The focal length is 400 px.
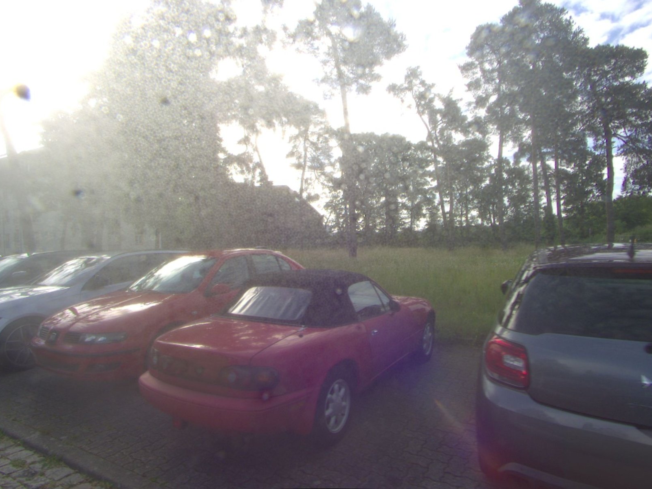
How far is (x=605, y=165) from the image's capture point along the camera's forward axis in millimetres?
36392

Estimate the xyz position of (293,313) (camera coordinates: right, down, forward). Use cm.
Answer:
(-39, 78, 469)

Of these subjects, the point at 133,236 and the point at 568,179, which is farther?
the point at 133,236

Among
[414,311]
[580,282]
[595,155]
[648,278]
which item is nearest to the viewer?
[648,278]

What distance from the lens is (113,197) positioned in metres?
34.1

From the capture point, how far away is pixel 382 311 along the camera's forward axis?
14.0ft

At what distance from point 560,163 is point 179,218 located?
126ft

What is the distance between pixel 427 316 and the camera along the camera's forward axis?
472 cm

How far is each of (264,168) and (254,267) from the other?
9839 millimetres

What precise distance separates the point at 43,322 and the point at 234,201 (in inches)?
482

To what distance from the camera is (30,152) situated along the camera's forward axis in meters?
32.4

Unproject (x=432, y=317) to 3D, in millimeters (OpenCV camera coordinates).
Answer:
(1402, 923, 5269)

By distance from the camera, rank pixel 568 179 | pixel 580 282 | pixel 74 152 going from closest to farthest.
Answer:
pixel 580 282 → pixel 74 152 → pixel 568 179

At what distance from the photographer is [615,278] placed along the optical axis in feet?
7.22

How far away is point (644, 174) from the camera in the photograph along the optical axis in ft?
118

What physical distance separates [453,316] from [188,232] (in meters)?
26.9

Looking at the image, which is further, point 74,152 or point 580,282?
point 74,152

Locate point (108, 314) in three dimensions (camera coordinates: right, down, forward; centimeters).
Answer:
(-235, 73, 430)

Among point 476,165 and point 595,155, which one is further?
point 476,165

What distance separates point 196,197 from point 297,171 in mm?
48548

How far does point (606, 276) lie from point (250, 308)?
2.89 m

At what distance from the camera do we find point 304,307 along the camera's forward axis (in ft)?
14.8

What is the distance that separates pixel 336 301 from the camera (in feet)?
11.2
